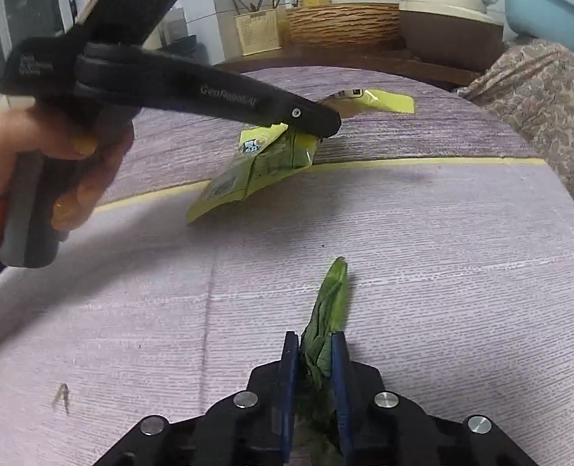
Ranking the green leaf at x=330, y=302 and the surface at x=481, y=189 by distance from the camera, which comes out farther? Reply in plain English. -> Of the green leaf at x=330, y=302 and the surface at x=481, y=189, the camera is farther from the surface at x=481, y=189.
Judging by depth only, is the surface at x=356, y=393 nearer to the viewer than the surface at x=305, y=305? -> Yep.
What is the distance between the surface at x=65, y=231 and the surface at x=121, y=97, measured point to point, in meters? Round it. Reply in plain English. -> The surface at x=65, y=231 and the surface at x=121, y=97 are 0.10 m apart.
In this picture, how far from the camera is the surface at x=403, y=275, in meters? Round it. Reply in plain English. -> From the lens, the surface at x=403, y=275 is about 0.15 m away.
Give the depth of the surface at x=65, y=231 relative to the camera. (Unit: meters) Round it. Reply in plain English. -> Relative to the camera, the surface at x=65, y=231 sits at a depth of 0.14 m.
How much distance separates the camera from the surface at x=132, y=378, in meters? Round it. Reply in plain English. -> The camera's distance to the surface at x=132, y=378 comes out to 0.13 m.
